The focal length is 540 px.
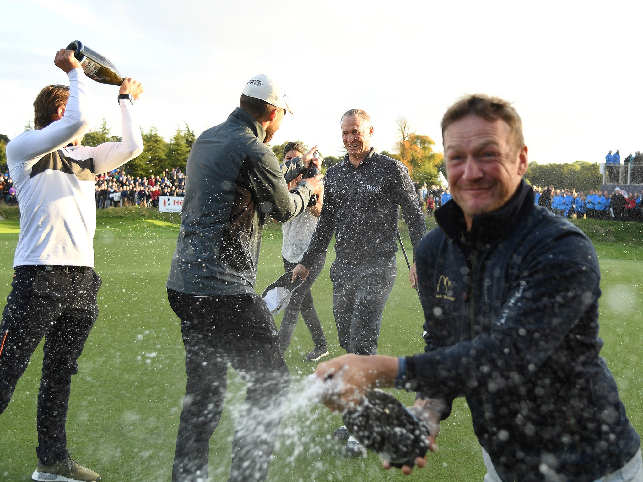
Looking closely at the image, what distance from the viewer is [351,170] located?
474 centimetres

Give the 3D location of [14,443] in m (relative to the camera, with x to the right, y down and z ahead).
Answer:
(-2.07, 1.36, 3.64)

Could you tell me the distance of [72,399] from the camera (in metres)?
4.32

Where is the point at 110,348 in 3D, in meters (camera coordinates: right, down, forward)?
(-2.21, 1.13, 5.66)

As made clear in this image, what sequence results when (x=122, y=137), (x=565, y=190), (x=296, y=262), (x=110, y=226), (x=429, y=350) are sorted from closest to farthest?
(x=429, y=350), (x=122, y=137), (x=296, y=262), (x=110, y=226), (x=565, y=190)

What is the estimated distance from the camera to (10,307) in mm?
3098

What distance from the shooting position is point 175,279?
9.98ft

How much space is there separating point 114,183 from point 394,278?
2969 cm

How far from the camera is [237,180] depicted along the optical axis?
2.98 meters

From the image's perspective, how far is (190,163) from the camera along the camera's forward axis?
3.12m

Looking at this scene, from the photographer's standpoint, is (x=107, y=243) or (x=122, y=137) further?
(x=107, y=243)

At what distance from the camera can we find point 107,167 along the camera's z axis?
361cm

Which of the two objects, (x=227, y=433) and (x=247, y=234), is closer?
(x=247, y=234)

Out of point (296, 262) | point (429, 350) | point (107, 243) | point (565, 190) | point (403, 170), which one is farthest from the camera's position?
point (565, 190)

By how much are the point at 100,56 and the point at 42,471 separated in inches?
106

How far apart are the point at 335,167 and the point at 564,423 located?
346cm

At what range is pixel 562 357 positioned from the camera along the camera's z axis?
66.1 inches

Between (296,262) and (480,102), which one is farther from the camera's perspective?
(296,262)

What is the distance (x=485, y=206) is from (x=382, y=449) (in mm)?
893

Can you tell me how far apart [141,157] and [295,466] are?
150 feet

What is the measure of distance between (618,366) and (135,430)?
4.64m

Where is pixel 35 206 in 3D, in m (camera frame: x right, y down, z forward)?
(-1.71, -0.21, 3.22)

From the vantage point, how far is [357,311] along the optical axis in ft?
14.1
